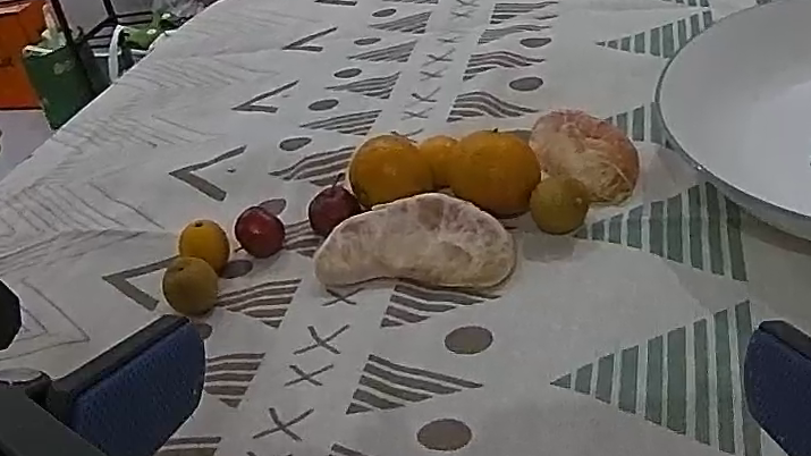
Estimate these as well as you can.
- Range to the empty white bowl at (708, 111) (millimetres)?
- 391 millimetres
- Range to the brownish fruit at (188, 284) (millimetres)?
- 358 millimetres
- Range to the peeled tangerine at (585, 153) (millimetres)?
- 394 millimetres
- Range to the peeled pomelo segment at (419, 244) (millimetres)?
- 362 millimetres
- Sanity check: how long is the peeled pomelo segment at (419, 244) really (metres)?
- 0.087 metres
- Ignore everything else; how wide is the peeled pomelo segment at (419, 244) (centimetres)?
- 4.0 centimetres
